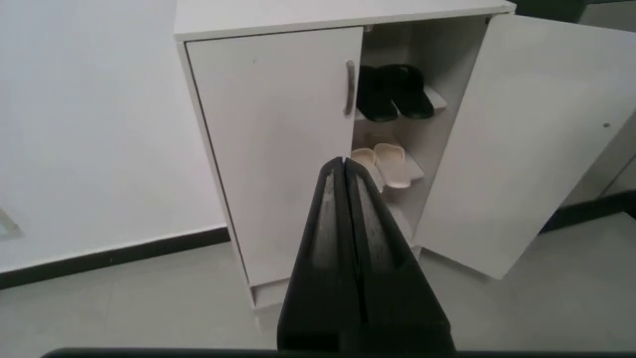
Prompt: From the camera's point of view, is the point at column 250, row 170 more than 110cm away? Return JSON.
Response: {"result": false}

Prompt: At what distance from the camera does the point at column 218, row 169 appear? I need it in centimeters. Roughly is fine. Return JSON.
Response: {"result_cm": 53}

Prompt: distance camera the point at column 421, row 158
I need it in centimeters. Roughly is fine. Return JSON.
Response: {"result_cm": 82}

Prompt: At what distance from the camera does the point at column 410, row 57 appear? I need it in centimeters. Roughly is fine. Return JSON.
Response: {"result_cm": 80}

